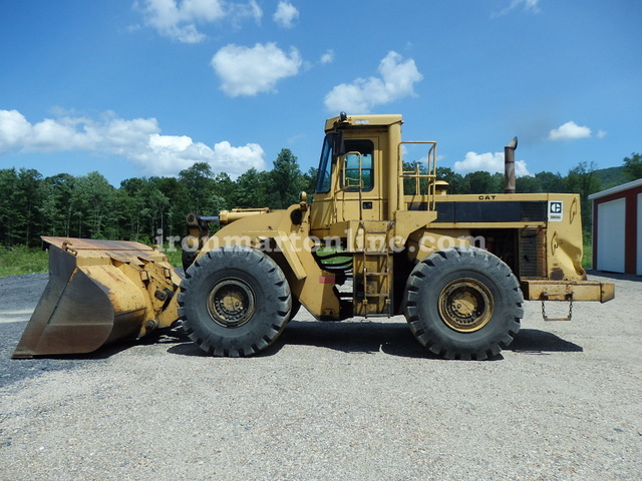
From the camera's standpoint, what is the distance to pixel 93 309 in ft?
17.3

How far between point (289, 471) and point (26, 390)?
3.09 m

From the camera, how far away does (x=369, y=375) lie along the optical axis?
15.8ft

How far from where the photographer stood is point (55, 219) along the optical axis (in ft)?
191

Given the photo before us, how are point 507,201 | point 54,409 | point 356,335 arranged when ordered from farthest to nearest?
point 356,335 > point 507,201 > point 54,409

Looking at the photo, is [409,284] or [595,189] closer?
[409,284]

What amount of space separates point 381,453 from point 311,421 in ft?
2.39

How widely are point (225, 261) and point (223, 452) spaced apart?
3.03 m

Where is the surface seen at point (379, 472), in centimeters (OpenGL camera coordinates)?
(37, -148, -279)

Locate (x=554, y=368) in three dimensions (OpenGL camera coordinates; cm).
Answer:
(272, -149, -511)

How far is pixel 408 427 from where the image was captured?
11.4 feet

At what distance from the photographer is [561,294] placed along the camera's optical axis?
18.4 ft

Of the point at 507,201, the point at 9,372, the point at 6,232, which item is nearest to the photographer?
the point at 9,372

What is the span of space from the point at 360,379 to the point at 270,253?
2.42 meters

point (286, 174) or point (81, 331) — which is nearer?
point (81, 331)

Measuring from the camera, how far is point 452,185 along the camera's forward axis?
22.3ft

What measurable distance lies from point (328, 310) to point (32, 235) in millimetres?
63978

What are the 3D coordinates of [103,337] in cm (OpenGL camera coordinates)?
(-261, -116, -527)

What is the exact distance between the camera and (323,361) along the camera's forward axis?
542 centimetres

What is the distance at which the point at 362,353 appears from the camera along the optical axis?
585cm

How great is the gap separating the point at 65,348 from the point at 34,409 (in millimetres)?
1625

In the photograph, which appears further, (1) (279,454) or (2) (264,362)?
(2) (264,362)

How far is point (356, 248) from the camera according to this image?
19.3 ft
